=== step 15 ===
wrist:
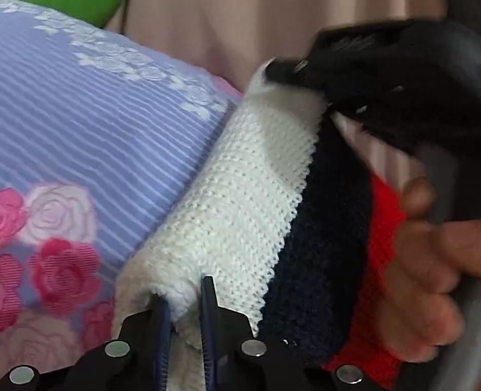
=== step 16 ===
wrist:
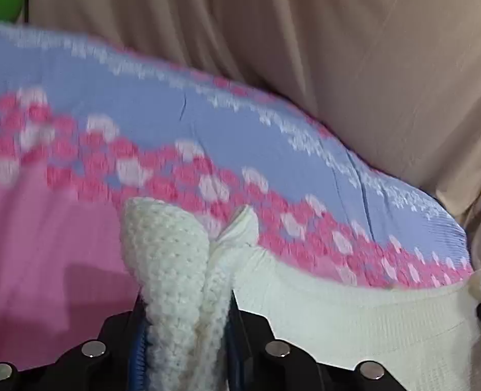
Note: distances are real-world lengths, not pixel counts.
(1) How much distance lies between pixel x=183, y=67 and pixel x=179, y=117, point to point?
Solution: 20.6 centimetres.
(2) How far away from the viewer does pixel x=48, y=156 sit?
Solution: 23.5 centimetres.
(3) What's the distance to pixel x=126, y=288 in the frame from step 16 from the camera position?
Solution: 19.9 centimetres.
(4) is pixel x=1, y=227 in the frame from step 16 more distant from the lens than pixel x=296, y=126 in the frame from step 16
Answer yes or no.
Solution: No.
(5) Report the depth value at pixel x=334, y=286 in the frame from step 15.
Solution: 14.6 centimetres.
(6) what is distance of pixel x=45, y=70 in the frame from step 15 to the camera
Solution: 16.4 centimetres.
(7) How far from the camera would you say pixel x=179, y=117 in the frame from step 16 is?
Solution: 37.9 centimetres.
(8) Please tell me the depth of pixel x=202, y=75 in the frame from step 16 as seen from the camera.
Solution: 52.5 centimetres.
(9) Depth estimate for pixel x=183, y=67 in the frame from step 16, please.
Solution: 53.1 centimetres.
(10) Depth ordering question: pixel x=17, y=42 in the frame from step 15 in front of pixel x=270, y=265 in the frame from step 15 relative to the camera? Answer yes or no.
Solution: No.
